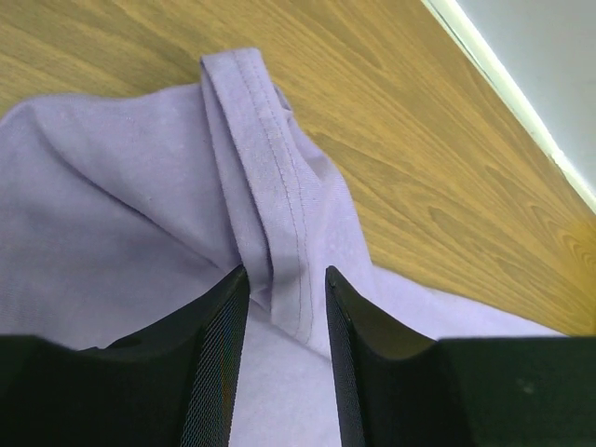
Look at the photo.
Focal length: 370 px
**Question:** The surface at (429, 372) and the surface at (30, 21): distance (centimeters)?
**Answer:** About 18.2 cm apart.

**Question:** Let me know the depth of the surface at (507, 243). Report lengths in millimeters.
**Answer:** Its depth is about 355 mm.

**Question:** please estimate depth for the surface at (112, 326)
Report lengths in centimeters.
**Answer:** It's 14.8 cm away.

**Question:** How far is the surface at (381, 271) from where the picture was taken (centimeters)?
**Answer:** Looks like 24.5 cm.

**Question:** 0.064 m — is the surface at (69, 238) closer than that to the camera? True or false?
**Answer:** False

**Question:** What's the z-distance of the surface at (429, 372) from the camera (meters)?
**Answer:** 0.038 m, roughly.

